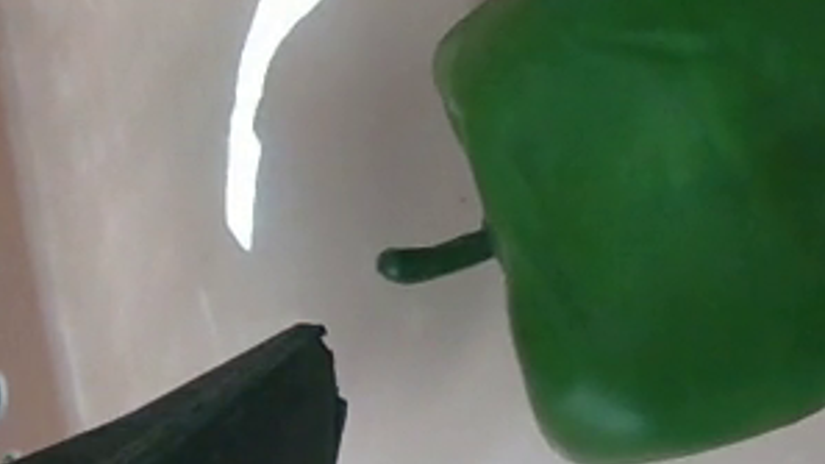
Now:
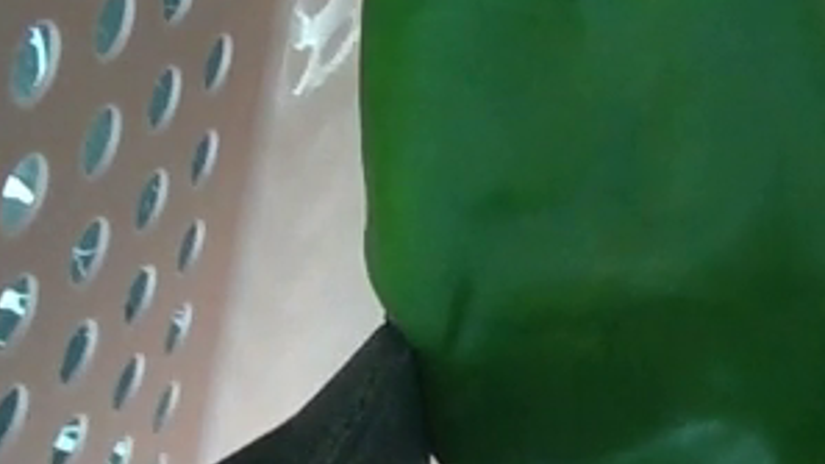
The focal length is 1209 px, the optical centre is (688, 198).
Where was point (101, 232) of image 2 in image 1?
out of view
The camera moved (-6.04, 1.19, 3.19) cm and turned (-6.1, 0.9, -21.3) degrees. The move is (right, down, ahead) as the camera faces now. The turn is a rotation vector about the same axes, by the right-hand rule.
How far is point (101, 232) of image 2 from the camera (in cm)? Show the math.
Match in image 1: out of view, so can't triangulate
Depth by eye ≈ 15.0 cm
